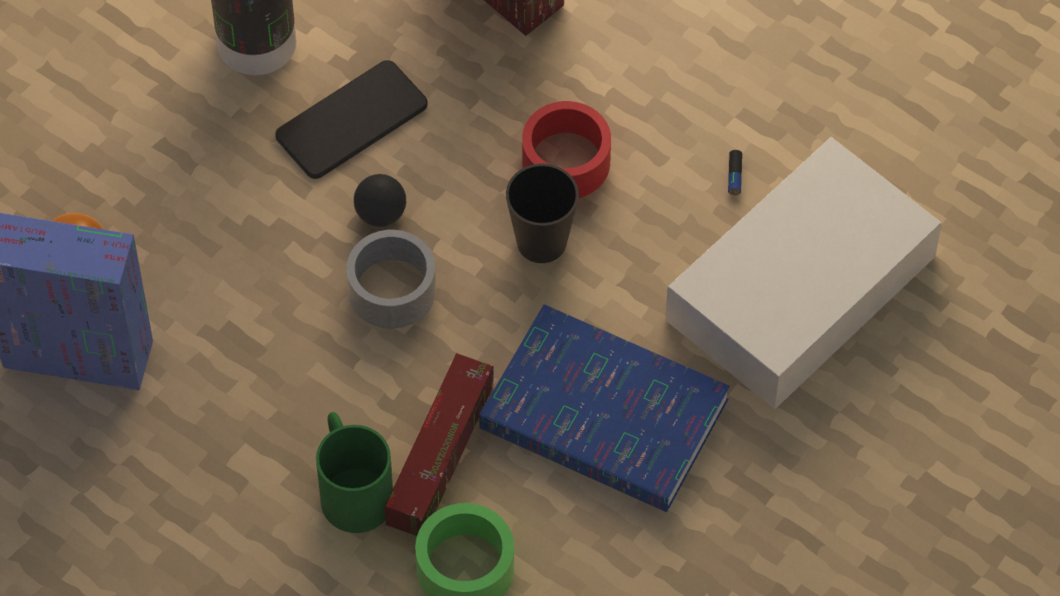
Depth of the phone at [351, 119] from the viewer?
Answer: ~12.7 feet
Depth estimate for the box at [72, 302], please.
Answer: ~11.8 feet
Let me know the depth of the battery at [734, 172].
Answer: ~12.6 feet
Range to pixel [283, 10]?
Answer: ~12.6 feet
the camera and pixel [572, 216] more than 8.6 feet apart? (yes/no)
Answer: yes
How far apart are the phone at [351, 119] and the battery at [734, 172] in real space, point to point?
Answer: ~1.4 feet
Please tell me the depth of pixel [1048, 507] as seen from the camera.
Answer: ~12.0 feet
